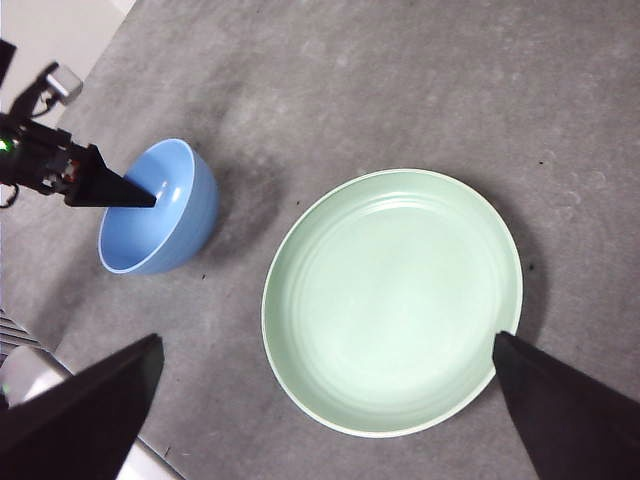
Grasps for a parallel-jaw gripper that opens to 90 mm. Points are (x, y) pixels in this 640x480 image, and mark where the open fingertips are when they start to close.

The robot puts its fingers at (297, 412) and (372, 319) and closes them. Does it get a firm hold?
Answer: Yes

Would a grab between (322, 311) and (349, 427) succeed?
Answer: No

